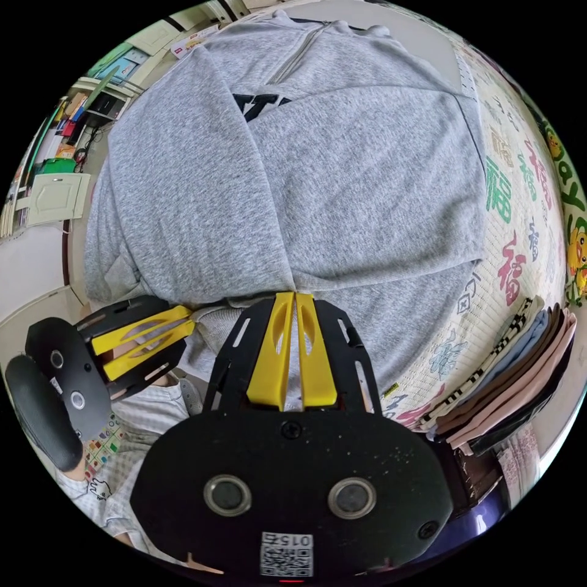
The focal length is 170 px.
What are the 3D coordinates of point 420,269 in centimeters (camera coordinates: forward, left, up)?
(16.7, -14.2, 3.3)

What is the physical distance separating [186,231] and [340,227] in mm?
179

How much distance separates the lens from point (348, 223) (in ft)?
0.55

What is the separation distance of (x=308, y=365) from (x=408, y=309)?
0.650 ft

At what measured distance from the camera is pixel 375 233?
0.17 meters

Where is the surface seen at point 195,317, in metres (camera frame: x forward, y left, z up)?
(0.200, 0.129, -0.024)

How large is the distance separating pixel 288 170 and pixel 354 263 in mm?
123

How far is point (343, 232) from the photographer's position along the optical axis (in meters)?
0.17

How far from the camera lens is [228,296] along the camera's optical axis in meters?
0.20

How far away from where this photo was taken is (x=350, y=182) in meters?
0.15

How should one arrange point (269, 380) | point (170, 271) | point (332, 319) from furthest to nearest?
point (170, 271)
point (332, 319)
point (269, 380)

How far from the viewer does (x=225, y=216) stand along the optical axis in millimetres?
172

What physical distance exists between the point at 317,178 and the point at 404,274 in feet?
0.46

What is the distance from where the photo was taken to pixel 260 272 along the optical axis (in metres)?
0.19

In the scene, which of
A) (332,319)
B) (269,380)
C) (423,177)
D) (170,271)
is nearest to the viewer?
(269,380)

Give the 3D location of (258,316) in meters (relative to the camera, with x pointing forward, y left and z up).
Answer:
(0.097, 0.021, -0.010)

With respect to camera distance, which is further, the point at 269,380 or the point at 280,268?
the point at 280,268

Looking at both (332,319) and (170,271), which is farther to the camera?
(170,271)

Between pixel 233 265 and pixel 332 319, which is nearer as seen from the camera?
pixel 332 319

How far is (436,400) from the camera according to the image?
28.2 cm

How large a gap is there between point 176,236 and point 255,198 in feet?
0.36

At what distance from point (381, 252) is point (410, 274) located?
0.04m

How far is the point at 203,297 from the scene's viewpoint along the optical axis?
203 millimetres
